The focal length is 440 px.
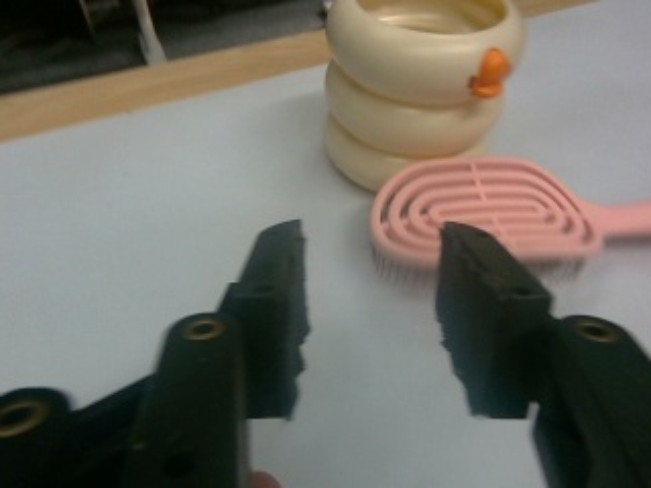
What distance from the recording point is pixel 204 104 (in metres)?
0.331

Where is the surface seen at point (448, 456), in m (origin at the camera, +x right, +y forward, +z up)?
(0.050, 0.177, -0.086)

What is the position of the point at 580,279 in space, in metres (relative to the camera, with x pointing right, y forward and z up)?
(0.137, 0.235, -0.019)

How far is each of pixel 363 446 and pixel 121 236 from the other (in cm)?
16.9

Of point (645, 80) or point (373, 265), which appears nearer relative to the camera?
point (373, 265)

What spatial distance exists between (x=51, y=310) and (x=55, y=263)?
0.030 m

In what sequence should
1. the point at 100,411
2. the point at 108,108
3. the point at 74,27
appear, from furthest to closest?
1. the point at 74,27
2. the point at 108,108
3. the point at 100,411

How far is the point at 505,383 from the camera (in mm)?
79

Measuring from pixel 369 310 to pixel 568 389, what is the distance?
158 millimetres

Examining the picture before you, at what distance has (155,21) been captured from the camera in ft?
5.654

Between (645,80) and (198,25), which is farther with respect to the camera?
(198,25)

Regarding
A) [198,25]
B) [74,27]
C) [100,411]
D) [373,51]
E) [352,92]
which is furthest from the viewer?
[198,25]

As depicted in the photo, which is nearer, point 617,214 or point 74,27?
point 617,214

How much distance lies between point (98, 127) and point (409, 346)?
0.260 metres

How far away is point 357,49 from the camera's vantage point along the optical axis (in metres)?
0.212

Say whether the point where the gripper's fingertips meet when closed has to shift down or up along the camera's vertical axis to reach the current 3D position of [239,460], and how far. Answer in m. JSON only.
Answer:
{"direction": "down", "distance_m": 0.017}

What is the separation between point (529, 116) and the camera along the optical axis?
12.98 inches

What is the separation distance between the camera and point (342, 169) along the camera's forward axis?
0.271m

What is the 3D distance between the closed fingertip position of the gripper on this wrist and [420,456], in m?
0.104

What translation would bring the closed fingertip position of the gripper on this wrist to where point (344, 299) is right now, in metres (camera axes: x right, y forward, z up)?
(-0.001, 0.110, -0.021)

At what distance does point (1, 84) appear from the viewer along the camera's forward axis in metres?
1.426

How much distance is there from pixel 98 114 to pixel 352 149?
22.1 centimetres

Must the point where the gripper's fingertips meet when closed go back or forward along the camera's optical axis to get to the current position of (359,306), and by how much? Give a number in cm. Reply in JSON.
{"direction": "forward", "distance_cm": 10.8}

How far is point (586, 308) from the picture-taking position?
8.79 inches

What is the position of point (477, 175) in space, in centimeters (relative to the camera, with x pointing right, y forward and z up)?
(8.1, 23.4, 3.6)

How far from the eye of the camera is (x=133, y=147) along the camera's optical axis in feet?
0.976

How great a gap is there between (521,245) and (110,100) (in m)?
0.333
